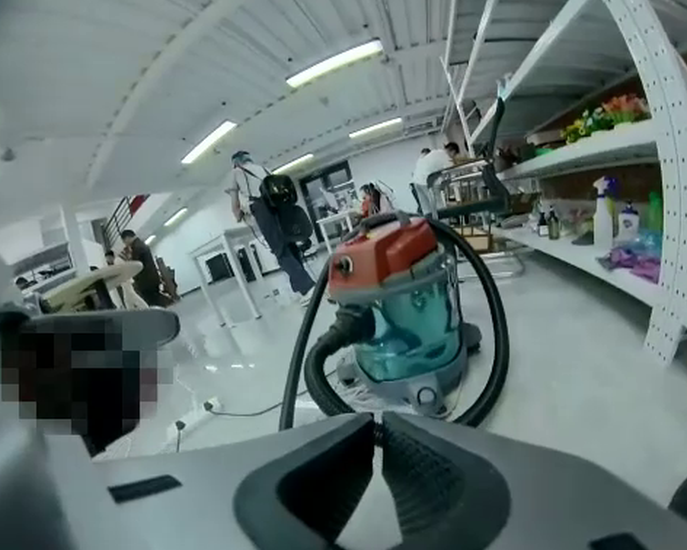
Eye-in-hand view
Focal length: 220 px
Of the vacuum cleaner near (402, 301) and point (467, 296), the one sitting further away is point (467, 296).
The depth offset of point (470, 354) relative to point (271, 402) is -90 mm.
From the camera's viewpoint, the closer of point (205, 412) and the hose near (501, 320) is the hose near (501, 320).
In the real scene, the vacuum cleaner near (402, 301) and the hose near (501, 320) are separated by 285 mm, point to point.
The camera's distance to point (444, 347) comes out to 456 mm.
